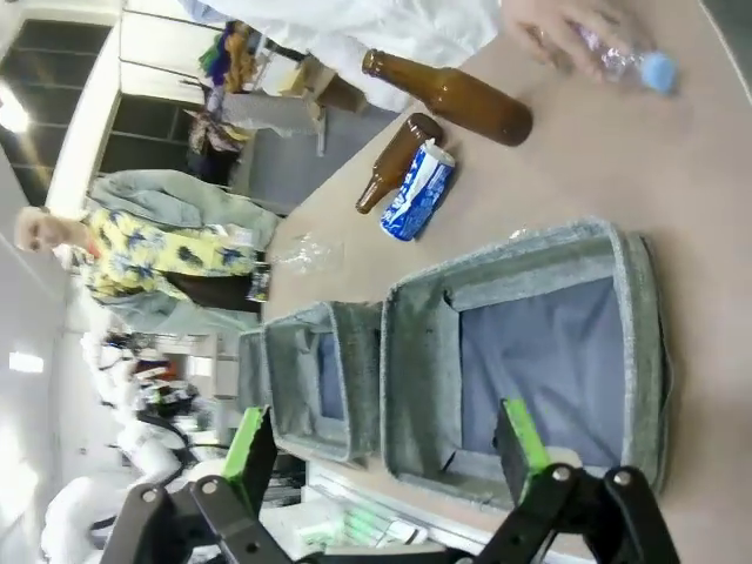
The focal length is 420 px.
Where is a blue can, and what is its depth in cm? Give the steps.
Position in the image: (417, 192)
Edges: (395, 237), (442, 150)
Apparent span = √((442 − 395)² + (237 − 150)²) = 99 px
Real span ≈ 13.1 cm
Distance = focal length × real span / apparent span = 420 × 13.1 / 99 = 55.6 cm
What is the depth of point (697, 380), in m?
0.250
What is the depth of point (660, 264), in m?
0.287
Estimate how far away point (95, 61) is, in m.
3.511
